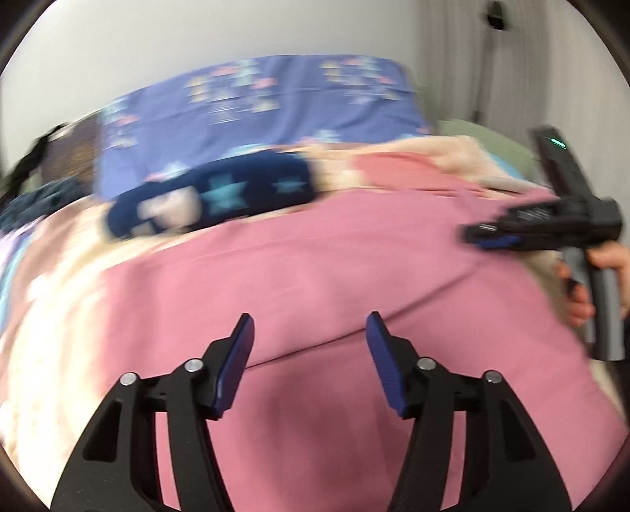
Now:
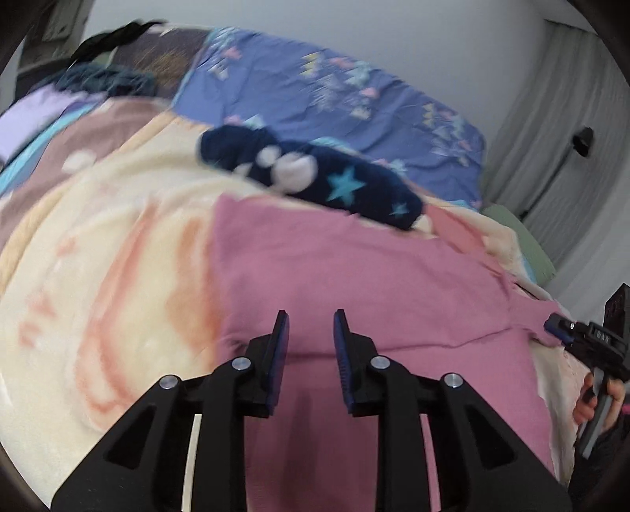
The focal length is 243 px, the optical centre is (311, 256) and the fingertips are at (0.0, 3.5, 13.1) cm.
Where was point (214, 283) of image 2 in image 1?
[110, 347]
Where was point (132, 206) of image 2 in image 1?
[63, 311]
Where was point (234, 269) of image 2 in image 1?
[127, 329]
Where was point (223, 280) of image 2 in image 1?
[116, 341]
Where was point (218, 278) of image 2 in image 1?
[112, 341]
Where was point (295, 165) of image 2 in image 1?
[167, 205]
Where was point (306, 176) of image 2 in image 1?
[187, 206]
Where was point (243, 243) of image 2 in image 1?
[129, 305]
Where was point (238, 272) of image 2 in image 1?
[131, 331]
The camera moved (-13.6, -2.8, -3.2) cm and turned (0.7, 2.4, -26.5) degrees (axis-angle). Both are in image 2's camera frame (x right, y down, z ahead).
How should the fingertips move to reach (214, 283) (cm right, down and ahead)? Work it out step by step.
In image 1: (110, 347)
Lens distortion: too large to triangulate
Depth by eye ≈ 16.7 cm
Right of the camera ≈ -7.1 cm
Down from the camera ≈ 2.0 cm
Offset = (right, down, depth) − fingertips = (-7.1, 2.0, 16.7) − (0.0, 3.5, 13.1) = (-7.1, -1.5, 3.6) cm
Between the fingers? no
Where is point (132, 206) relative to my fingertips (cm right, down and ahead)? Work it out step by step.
In image 1: (63, 311)
Lens distortion: too large to triangulate
Depth by eye ≈ 19.6 cm
Right of the camera ≈ -18.5 cm
Down from the camera ≈ -5.2 cm
Offset = (right, down, depth) − fingertips = (-18.5, -5.2, 19.6) − (0.0, 3.5, 13.1) = (-18.5, -8.7, 6.5) cm
Between the fingers? no
